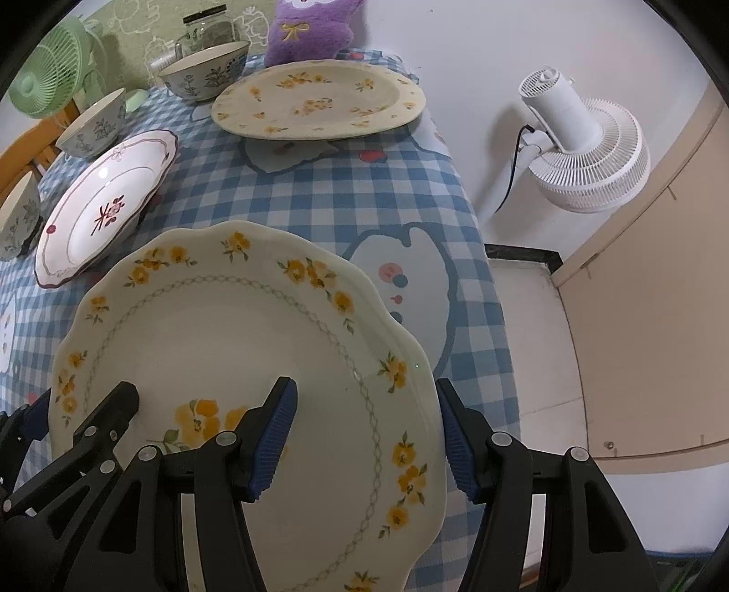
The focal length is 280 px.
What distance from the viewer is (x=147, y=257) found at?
4.56 inches

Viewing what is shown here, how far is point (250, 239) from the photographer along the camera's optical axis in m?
0.122

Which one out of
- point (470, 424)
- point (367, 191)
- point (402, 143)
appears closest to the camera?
point (470, 424)

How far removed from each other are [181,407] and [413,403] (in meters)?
0.114

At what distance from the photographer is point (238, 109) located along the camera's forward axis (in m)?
0.184

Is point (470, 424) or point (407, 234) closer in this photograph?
point (470, 424)

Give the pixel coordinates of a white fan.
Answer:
[579, 150]

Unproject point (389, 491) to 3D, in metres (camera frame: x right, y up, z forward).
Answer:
(0.011, -0.072, 0.096)

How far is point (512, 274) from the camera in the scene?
1.042 metres

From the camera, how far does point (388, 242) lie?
168 mm

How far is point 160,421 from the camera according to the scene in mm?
111

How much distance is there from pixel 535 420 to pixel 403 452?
3.306 feet

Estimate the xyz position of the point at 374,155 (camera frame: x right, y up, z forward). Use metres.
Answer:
(0.010, 0.127, 0.203)

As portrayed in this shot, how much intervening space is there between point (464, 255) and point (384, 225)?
2.13 inches

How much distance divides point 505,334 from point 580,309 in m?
1.099

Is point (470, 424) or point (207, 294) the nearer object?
point (470, 424)

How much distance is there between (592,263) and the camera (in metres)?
0.801

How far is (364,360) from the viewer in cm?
11.5
